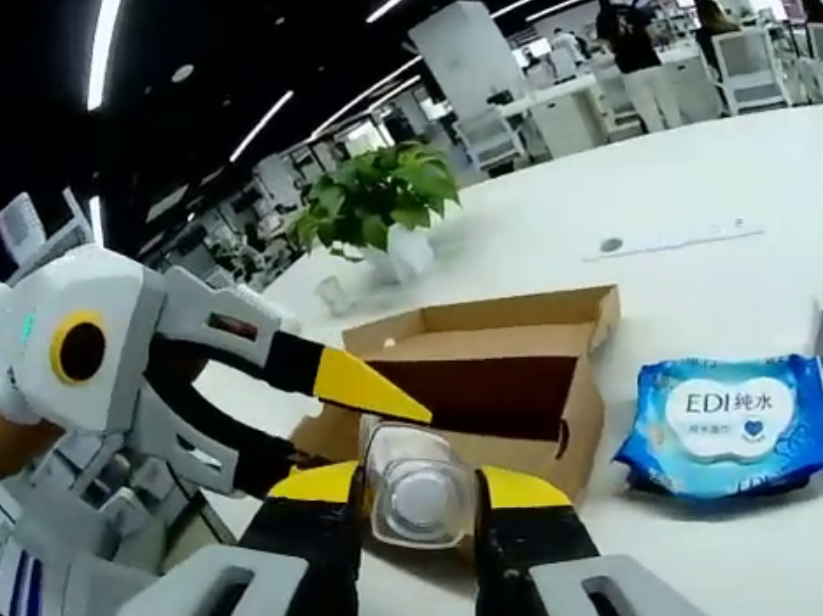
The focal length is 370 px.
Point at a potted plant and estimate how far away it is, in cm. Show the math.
Pixel: (375, 203)
Edges: (320, 177), (428, 225)
Apparent size = √((428 − 320)² + (225 − 177)²) = 118 px
Real size ≈ 24.0 cm
Depth = focal length × real size ÷ apparent size = 370 × 24.0 ÷ 118 = 75.3 cm
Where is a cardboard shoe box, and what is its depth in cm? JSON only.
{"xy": [499, 368], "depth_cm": 31.3}
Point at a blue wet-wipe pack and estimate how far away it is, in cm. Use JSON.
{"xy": [703, 440], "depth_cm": 18.9}
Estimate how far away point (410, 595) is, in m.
0.24
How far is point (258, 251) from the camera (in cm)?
557.1
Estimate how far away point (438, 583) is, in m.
0.24
